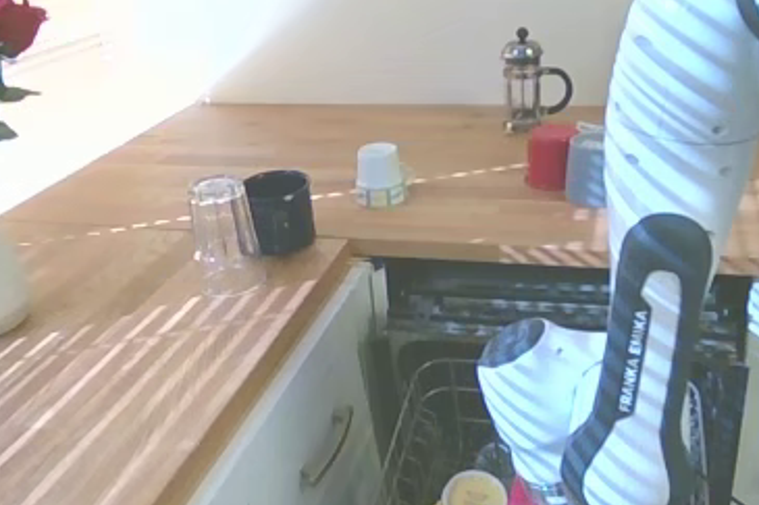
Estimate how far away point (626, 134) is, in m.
0.60
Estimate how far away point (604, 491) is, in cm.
62.5
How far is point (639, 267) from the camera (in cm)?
58.0
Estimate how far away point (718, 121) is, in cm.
56.3
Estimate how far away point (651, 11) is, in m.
0.57
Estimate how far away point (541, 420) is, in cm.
71.5
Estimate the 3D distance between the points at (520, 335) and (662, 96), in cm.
26.1
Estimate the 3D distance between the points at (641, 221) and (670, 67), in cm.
10.8
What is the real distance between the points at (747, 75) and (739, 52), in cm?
1.8
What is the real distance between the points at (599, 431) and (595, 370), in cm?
8.6
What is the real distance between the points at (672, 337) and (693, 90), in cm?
17.5
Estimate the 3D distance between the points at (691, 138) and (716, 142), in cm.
1.8
